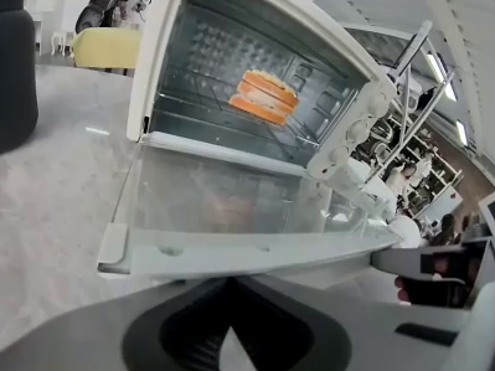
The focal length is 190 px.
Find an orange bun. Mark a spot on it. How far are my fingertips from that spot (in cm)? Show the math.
Where the fingertips would meet: pixel (239, 266), depth ≈ 11.0 cm
Orange bun: pixel (262, 97), depth ≈ 29.3 cm
Ahead = object depth − fingertip depth = 29.3 − 11.0 = 18.3 cm
Right of the fingertips ≈ 5.2 cm
Down from the fingertips ≈ -19.2 cm
Straight-line distance = √(ahead² + right² + down²) = √(18.3² + 5.2² + (-19.2)²) = 27.0 cm
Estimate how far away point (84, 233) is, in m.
0.147
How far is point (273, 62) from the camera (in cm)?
26.3
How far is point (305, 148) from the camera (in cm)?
37.2
